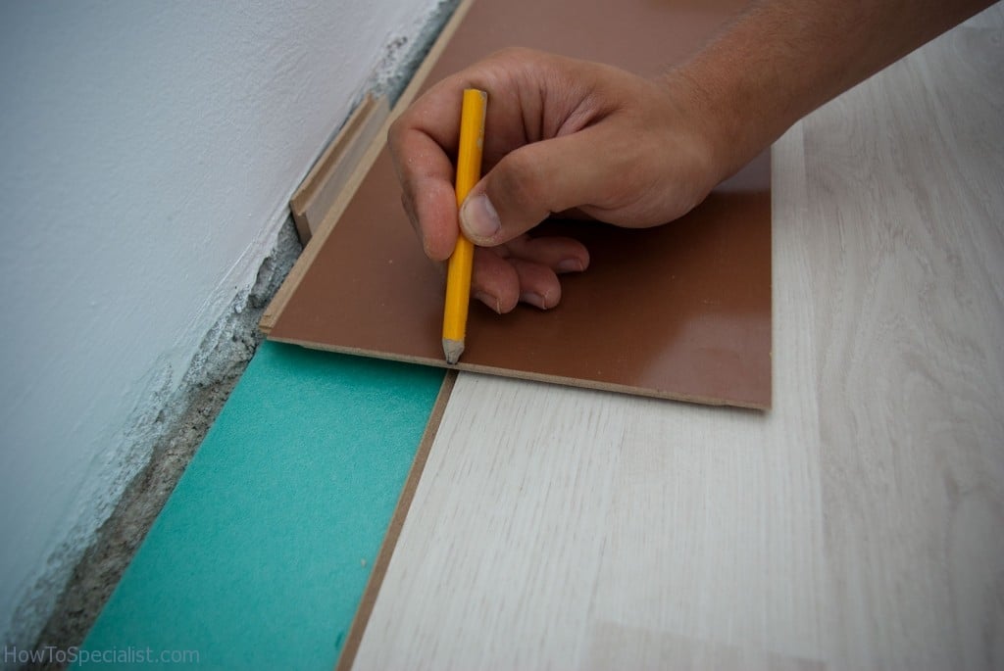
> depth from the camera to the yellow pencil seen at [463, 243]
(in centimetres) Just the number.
30.9
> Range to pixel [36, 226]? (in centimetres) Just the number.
25.0
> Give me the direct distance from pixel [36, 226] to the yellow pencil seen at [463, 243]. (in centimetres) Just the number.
13.9
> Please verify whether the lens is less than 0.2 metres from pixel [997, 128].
No
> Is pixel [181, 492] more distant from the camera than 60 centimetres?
No
